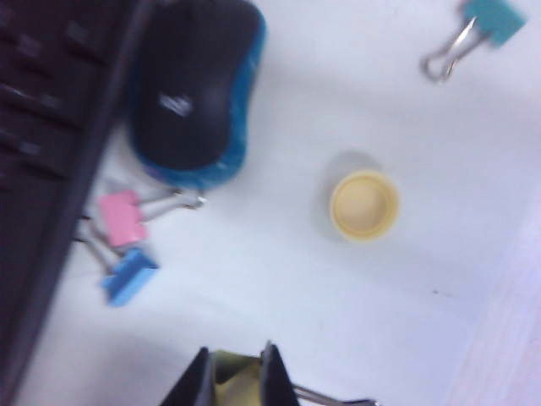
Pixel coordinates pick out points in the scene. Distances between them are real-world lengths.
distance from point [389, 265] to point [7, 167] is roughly 18.4 centimetres
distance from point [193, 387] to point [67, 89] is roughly 15.7 centimetres
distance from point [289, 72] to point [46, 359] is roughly 18.9 centimetres
